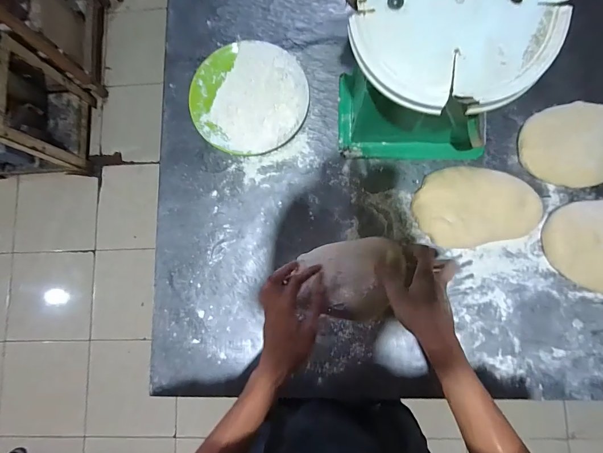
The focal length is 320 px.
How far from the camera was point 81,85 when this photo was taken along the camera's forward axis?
1.42 metres

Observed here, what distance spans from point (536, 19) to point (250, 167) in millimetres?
455

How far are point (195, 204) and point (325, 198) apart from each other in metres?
0.25

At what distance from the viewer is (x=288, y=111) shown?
591 millimetres

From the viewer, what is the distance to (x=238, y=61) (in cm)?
61.7

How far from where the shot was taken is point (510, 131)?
60.2 cm

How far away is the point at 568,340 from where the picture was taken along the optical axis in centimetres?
55.1

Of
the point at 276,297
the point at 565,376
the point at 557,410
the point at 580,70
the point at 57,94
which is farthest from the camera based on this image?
the point at 57,94

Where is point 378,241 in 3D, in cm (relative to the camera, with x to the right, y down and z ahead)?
(11.8, 2.3, 49.8)

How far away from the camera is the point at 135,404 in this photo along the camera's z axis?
139.4 centimetres

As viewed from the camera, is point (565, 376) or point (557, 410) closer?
point (565, 376)

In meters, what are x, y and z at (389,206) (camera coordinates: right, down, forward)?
(0.163, -0.036, 0.596)

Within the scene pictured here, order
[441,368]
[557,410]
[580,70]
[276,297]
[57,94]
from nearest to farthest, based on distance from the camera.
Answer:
[441,368]
[276,297]
[580,70]
[557,410]
[57,94]

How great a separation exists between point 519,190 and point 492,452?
0.41 m

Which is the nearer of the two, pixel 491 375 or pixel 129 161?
pixel 491 375

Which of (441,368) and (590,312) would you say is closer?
(441,368)

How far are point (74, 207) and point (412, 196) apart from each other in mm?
1457

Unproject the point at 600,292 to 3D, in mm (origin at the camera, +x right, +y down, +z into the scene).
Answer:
(513, 114, 557)

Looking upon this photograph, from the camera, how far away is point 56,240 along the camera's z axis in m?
1.40

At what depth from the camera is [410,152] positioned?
23.85 inches

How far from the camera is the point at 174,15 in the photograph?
65.4cm

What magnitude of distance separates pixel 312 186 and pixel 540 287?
43.7cm

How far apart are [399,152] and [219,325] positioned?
45.8 cm
